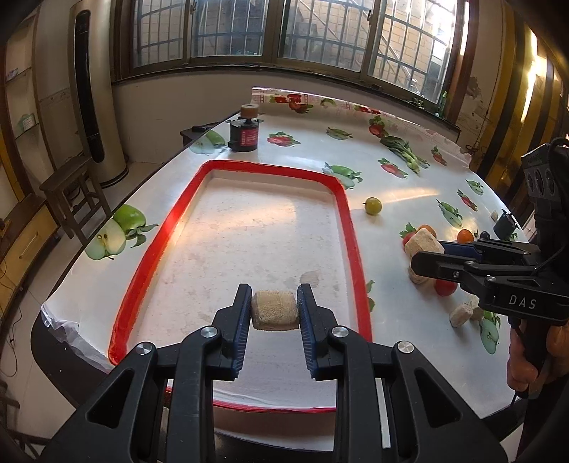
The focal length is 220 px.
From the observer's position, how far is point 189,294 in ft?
0.634

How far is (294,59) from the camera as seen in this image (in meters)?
1.112

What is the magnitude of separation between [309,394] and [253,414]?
1.92 inches

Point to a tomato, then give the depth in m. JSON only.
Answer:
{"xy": [445, 287], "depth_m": 0.207}

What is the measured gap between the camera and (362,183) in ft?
1.226

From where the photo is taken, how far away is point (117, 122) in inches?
57.30

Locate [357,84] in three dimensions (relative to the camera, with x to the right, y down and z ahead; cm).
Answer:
(51.9, -91.9, 104.8)

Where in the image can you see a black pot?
(505, 224)

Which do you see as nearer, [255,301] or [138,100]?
[255,301]

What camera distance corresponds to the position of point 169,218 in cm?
22.3

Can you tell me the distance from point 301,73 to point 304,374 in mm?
1468

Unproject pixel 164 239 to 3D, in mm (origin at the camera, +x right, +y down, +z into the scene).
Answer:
(-115, 6, 212)

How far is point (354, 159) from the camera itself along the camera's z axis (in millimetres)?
447

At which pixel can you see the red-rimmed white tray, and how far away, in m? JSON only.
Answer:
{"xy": [349, 228], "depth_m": 0.249}

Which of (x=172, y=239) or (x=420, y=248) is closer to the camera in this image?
(x=420, y=248)

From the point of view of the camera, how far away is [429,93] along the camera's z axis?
1.071 m

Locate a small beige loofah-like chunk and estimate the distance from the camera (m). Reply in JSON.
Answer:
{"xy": [274, 310], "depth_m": 0.108}

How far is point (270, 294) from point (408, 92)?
1.632 m

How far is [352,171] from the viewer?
40.2 centimetres

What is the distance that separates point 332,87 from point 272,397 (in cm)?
147.6

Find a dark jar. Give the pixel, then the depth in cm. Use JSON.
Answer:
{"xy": [244, 133], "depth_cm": 38.4}

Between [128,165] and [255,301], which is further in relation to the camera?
[128,165]
